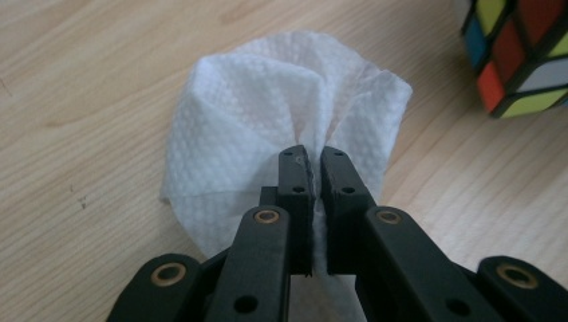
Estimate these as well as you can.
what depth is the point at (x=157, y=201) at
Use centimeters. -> 11.8 cm
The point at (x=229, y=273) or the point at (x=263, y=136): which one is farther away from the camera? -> the point at (x=263, y=136)
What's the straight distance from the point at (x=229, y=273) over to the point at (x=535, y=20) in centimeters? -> 10.7 cm
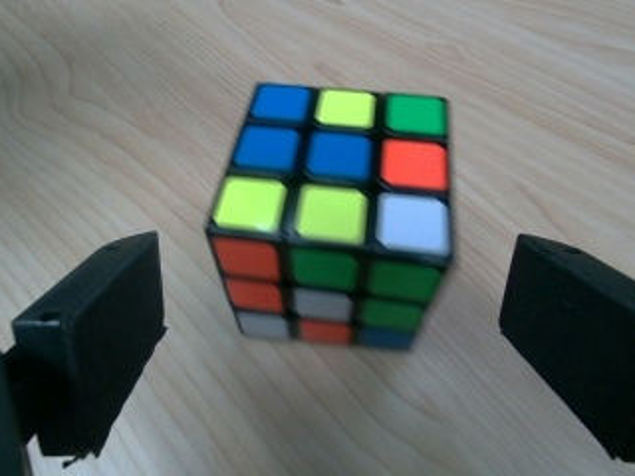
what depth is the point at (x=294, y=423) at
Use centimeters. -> 12.5 cm
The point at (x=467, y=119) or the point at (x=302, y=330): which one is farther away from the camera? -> the point at (x=467, y=119)
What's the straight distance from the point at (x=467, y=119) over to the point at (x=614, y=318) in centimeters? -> 14.9 cm
